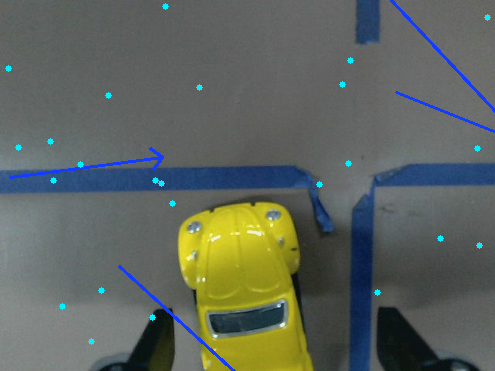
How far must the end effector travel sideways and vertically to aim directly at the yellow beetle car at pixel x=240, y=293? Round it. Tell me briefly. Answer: 2 centimetres left and 2 centimetres up.
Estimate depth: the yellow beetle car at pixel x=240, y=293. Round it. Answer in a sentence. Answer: It's 14 centimetres away.
